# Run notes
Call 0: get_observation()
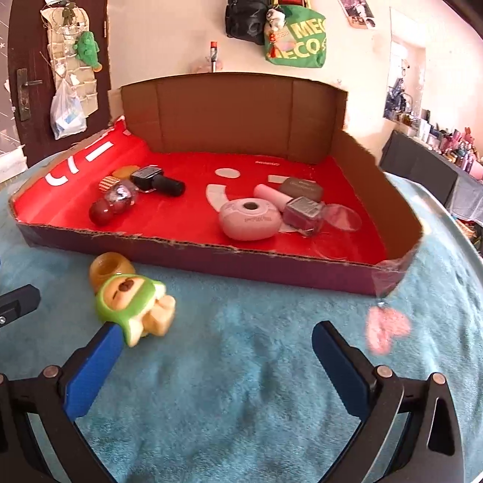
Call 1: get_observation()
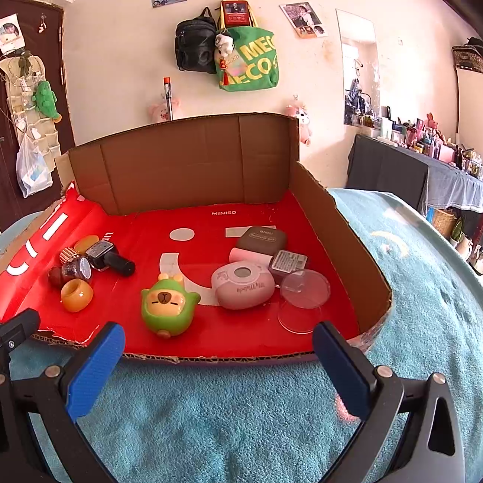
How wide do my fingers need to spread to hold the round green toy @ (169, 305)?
4 centimetres

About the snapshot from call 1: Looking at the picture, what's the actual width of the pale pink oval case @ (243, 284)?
5 centimetres

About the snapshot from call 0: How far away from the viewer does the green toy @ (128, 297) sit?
12 centimetres

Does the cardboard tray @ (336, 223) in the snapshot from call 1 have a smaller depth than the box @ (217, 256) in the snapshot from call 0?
Nope

